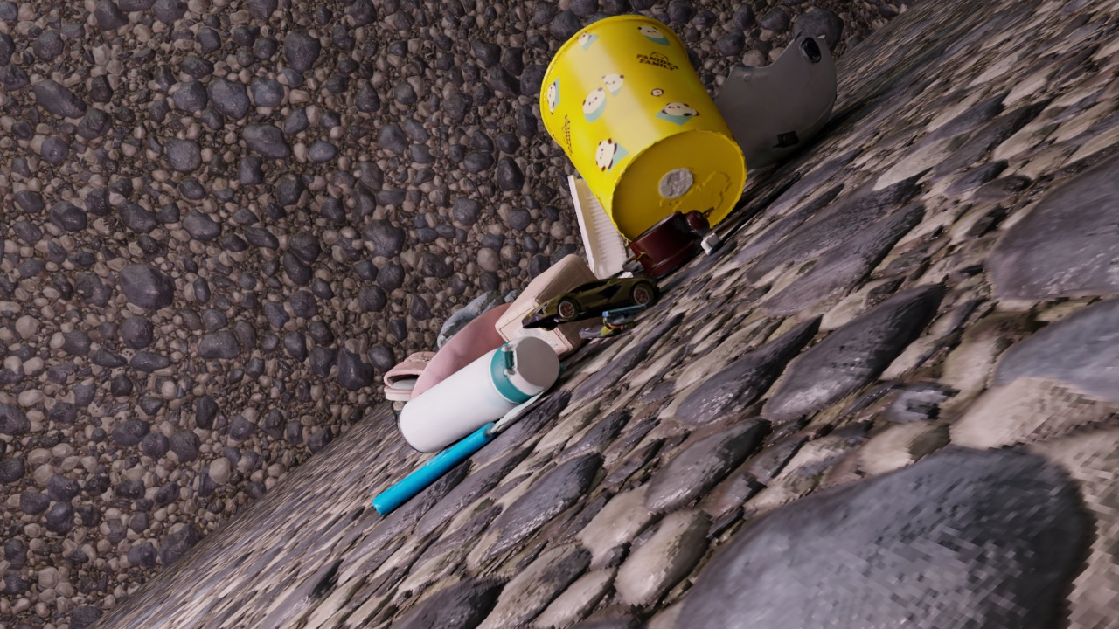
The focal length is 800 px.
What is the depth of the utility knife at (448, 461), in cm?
76.5
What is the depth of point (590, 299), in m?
0.823
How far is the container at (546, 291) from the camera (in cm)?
94.6
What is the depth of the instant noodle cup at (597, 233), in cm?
123.8
